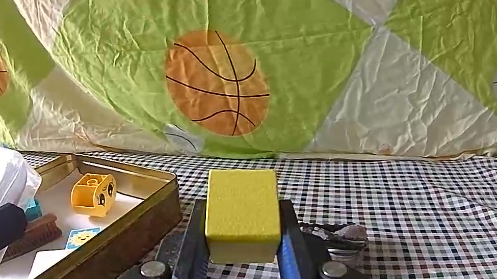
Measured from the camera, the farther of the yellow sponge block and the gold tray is the gold tray.
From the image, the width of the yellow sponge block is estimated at 24 mm.
